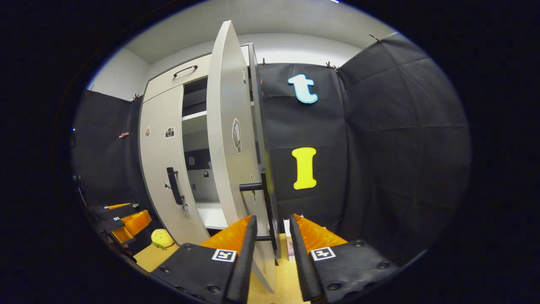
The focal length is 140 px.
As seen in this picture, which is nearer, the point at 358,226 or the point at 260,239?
the point at 260,239

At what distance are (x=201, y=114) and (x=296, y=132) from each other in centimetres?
53.4

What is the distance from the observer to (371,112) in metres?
0.526

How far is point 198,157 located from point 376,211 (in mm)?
975

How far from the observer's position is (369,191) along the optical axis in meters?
0.565

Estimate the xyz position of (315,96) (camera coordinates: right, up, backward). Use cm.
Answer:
(27.9, 41.4, -74.1)

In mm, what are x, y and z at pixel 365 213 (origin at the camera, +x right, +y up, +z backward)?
(541, -380, -565)

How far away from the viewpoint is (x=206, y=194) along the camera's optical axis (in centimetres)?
61.5

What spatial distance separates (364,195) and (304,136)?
1.725ft

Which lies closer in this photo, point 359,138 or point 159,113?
point 159,113

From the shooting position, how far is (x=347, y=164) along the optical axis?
0.766 metres

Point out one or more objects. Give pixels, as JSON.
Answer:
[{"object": "yellow soft toy", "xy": [162, 238]}]

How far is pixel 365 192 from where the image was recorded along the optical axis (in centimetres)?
59.3

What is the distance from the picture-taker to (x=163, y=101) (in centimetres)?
30.9

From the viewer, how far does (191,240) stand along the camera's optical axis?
338 mm

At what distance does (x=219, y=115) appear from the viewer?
0.337 ft

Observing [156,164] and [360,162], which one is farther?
[360,162]

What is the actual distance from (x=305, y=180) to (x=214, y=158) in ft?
2.366
